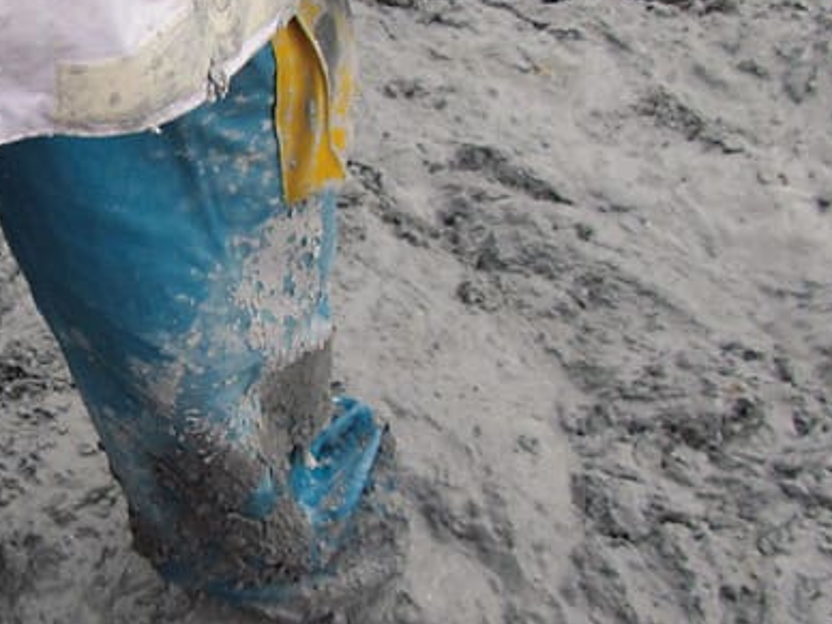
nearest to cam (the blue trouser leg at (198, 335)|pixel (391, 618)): blue trouser leg at (198, 335)
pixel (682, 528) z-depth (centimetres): 170
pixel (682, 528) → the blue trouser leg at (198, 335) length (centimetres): 51
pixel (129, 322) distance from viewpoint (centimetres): 139
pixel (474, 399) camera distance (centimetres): 183
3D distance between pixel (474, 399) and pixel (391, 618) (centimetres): 23
